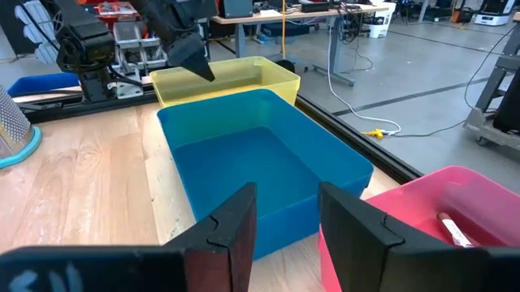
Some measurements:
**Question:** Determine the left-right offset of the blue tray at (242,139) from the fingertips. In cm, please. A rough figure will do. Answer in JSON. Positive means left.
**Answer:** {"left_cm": 4}

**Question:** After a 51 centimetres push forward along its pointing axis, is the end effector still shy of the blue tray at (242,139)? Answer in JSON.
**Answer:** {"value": false}

